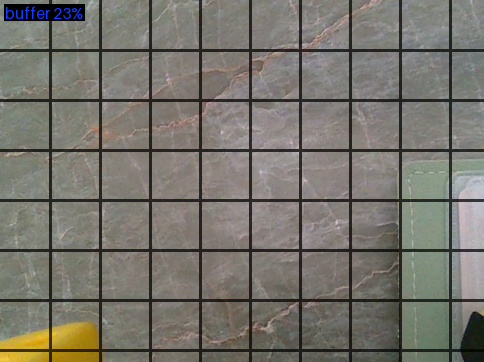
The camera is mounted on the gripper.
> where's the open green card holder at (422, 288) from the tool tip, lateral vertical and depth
Right: 4.0 cm / up: 0.2 cm / forward: 1.5 cm
